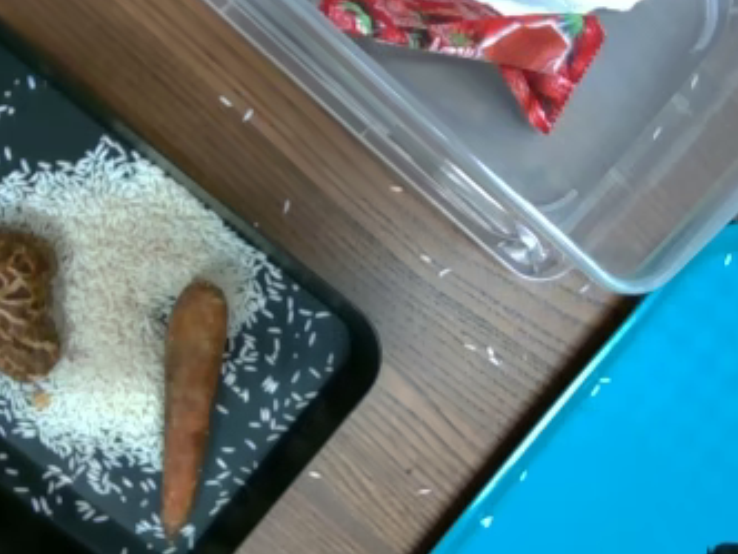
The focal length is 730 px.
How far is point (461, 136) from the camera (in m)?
0.344
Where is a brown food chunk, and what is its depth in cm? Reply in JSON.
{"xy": [7, 256], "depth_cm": 30.9}
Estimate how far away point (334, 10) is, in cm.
25.6
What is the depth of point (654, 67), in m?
0.348
